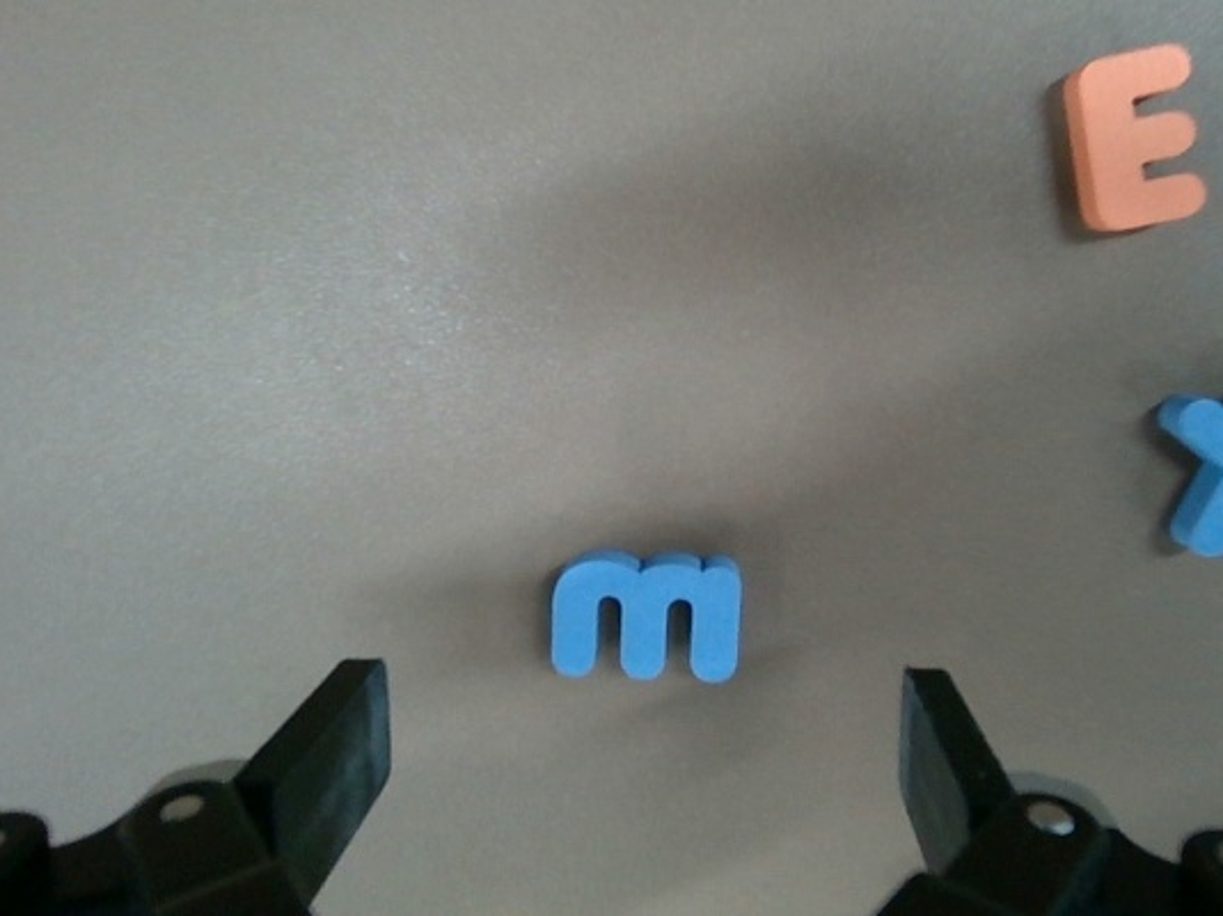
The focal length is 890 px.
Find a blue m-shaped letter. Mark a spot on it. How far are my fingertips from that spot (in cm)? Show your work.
Where the fingertips would meet: at (645, 711), depth ≈ 16.4 cm
Blue m-shaped letter: at (660, 582), depth ≈ 17.3 cm
Forward = object depth - fingertip depth = 17.3 - 16.4 = 0.9 cm
Right of the fingertips ≈ 0.3 cm
Down from the fingertips ≈ -2.2 cm
Distance = √(forward² + right² + down²) = √(0.9² + 0.3² + (-2.2)²) = 2.4 cm
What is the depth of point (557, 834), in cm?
18.7
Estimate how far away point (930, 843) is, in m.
0.129
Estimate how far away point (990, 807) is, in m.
0.113
